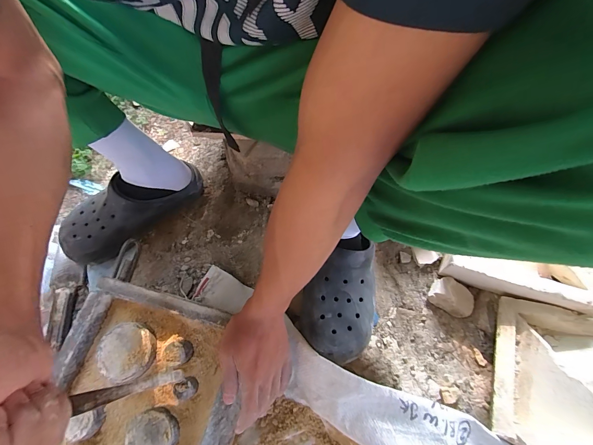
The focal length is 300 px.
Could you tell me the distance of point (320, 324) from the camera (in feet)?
1.356

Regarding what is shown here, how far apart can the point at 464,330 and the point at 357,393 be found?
0.243 m

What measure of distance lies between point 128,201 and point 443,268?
0.544 metres

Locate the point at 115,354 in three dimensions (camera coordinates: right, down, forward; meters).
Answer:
(-0.242, 0.176, 0.395)

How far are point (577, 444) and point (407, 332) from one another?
23.5cm

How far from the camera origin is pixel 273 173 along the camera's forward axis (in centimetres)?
54.6

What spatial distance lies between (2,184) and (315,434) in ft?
1.600

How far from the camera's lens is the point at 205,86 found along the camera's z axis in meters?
0.351

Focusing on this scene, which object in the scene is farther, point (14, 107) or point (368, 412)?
point (368, 412)

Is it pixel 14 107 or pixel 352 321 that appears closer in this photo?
pixel 14 107

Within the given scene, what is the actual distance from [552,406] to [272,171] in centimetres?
54.5

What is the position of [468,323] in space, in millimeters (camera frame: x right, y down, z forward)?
(294, 172, 506)

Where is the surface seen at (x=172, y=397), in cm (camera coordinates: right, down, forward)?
(-16.6, 23.3, 39.4)

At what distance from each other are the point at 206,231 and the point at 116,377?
0.280m

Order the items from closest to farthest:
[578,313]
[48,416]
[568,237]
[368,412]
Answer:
[568,237] → [48,416] → [368,412] → [578,313]

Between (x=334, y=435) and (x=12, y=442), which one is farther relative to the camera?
(x=334, y=435)

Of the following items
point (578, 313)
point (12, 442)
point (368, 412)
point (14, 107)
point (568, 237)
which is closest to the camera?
point (568, 237)

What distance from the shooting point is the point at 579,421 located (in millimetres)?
385

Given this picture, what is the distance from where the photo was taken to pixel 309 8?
0.602 ft

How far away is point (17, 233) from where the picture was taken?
224 millimetres

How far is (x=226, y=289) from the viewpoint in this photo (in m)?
0.528

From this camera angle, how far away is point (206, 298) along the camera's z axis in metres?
0.522

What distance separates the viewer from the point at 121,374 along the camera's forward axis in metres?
0.388
